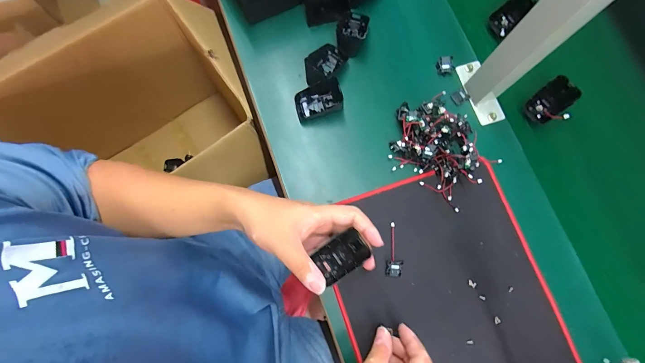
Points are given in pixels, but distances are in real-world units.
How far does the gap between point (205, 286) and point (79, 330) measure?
0.17 metres

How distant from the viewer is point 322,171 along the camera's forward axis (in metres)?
0.45

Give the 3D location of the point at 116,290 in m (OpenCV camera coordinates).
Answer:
(-0.165, 0.087, 0.253)

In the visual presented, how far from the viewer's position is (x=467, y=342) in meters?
0.40

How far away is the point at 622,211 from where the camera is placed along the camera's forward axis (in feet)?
1.51

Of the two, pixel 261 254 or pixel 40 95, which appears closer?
pixel 261 254

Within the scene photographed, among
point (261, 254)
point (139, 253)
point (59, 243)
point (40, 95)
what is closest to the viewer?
point (59, 243)

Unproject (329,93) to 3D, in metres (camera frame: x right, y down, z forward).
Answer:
(0.011, -0.130, 0.464)

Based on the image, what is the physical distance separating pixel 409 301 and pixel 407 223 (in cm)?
10.2

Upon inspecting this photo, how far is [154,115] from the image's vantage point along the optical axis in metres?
0.89

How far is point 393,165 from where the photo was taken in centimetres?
45.0

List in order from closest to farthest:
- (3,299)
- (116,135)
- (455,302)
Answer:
(3,299), (455,302), (116,135)

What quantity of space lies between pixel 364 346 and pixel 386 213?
0.17 meters

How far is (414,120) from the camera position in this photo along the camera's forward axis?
43.5cm

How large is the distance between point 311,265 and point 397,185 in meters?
0.18

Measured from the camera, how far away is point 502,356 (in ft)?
1.32

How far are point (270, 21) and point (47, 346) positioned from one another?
1.574ft

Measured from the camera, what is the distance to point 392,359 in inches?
14.56

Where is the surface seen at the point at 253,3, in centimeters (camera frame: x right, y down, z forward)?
(-10.2, -26.3, 46.7)

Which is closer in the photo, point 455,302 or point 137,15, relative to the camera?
point 455,302

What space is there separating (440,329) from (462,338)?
3.0cm

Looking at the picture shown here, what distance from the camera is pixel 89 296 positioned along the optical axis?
0.23m

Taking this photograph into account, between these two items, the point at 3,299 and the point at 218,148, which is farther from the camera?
the point at 218,148
